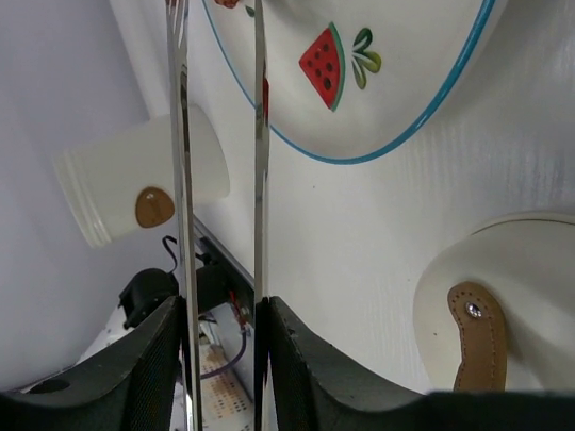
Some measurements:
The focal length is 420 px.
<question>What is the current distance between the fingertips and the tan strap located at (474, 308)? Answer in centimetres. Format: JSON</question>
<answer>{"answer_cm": 8.2}</answer>
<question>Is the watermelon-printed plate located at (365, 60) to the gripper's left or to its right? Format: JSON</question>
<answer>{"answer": "right"}</answer>
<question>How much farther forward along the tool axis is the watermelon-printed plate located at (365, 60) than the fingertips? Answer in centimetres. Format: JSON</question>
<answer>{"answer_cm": 7.5}</answer>
